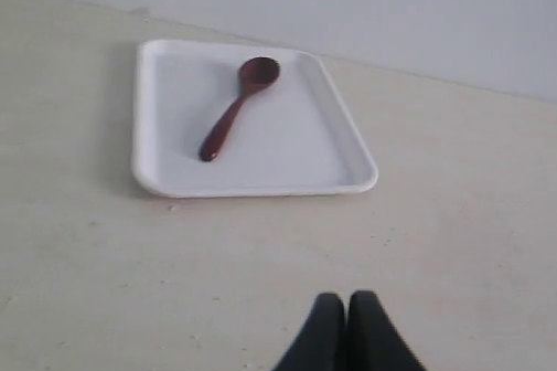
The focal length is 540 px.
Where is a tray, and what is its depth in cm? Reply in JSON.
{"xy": [298, 159], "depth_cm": 47.4}
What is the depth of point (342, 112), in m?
0.542
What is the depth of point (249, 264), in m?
0.364
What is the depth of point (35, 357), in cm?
28.2
